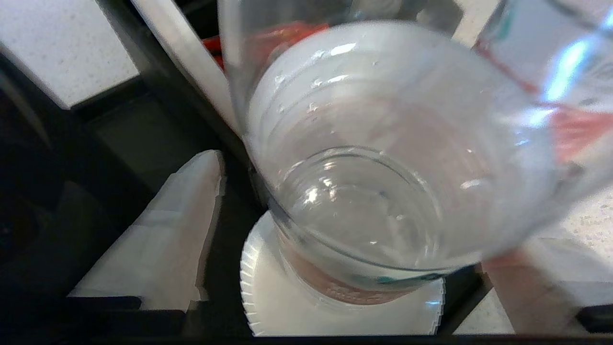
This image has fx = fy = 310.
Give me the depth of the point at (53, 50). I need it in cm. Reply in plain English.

From the lens, the point at (53, 50) is about 25.4cm away.

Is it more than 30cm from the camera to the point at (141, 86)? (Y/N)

N

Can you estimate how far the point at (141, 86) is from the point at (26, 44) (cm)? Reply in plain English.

Going straight from the point at (26, 44) to the point at (141, 86) covers 13.1cm.

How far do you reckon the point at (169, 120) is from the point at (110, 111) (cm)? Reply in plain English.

As the crow flies, the point at (169, 120) to the point at (110, 111) is 4.2cm.

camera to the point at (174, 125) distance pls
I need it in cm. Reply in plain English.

From the viewpoint of this photo, the point at (174, 125) is 21.6cm away.

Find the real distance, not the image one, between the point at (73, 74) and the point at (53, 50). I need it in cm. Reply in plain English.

The direct distance between the point at (73, 74) and the point at (53, 50) works out to 4.1cm.

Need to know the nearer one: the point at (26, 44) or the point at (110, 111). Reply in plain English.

Of the point at (26, 44) and the point at (110, 111), nearest the camera position is the point at (110, 111).

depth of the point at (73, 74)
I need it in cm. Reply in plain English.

From the viewpoint of this photo, the point at (73, 74) is 23.9cm away.

